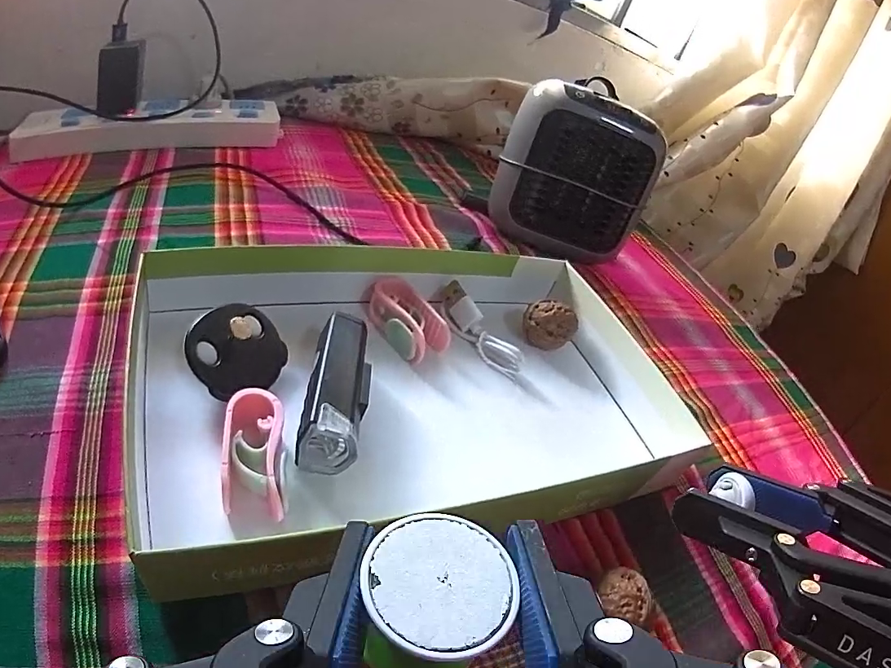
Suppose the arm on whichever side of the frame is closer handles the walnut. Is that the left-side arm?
No
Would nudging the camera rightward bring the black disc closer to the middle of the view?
No
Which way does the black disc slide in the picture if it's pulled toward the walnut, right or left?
Right
